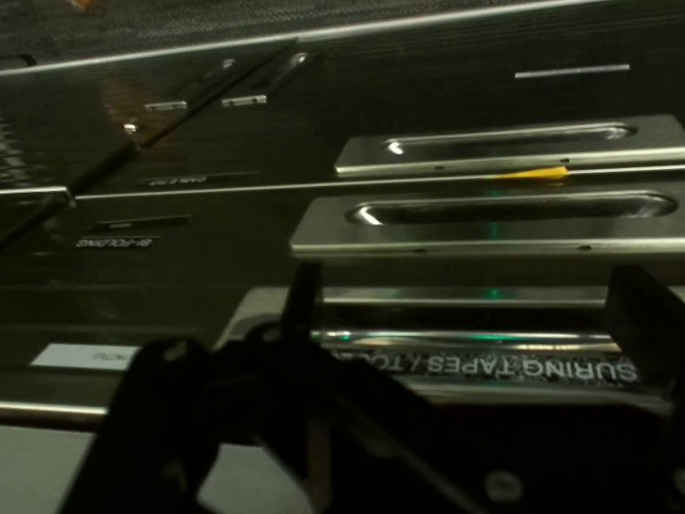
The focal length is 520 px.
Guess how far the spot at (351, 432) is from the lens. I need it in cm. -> ~8.6 centimetres
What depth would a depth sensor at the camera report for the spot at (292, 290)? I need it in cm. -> ~14.0 centimetres
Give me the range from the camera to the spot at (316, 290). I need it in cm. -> ~14.0 centimetres
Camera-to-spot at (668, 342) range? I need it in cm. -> ~12.5 centimetres
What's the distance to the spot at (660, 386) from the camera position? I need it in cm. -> ~12.8 centimetres
